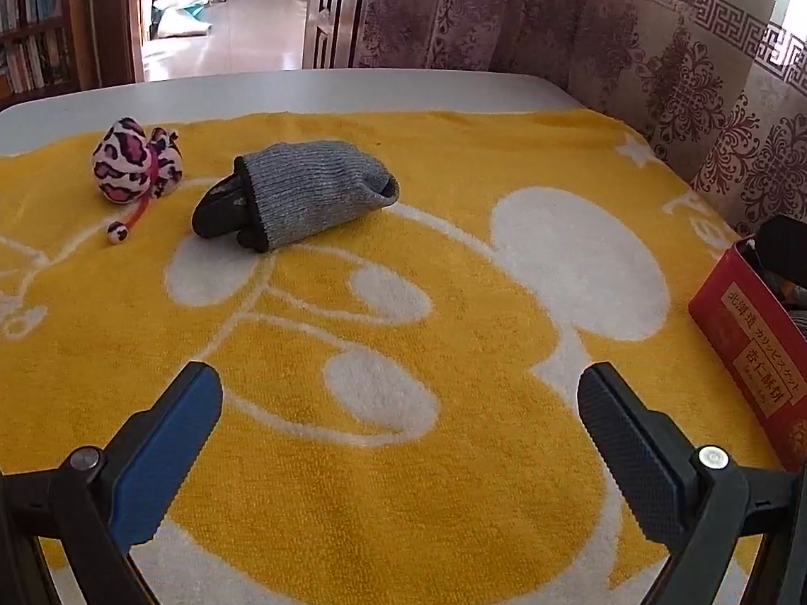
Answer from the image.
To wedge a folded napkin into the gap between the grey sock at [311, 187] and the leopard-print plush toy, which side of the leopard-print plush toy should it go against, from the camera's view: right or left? Right
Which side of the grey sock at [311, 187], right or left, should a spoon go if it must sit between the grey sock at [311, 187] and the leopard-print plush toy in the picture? Left
